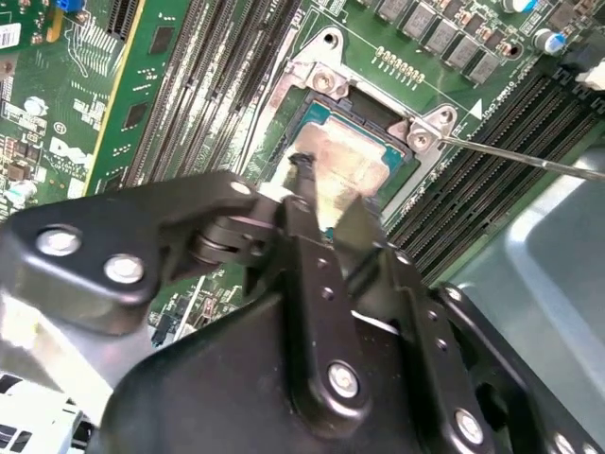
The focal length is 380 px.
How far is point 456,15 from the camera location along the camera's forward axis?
0.132 m

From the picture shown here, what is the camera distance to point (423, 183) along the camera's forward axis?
0.169 metres

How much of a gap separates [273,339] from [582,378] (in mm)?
119

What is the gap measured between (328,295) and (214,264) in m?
0.039

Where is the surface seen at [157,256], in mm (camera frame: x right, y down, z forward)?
(-28, 6, 72)

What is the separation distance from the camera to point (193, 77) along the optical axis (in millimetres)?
144

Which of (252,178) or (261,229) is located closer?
(261,229)

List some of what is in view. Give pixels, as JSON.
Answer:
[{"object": "thin silvery wire locking lever", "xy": [529, 159]}]

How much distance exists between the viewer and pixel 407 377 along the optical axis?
0.261ft

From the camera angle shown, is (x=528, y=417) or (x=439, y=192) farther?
(x=439, y=192)

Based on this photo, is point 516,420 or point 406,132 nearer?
point 516,420

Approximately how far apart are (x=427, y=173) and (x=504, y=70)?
49 mm

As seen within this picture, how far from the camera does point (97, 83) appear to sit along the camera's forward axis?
150 millimetres

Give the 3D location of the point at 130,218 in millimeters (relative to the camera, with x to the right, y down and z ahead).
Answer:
(-35, -1, 77)

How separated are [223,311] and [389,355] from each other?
0.503 ft

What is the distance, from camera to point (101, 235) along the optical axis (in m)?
0.069

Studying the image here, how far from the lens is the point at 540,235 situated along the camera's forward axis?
0.554 ft

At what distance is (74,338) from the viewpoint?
6.0cm
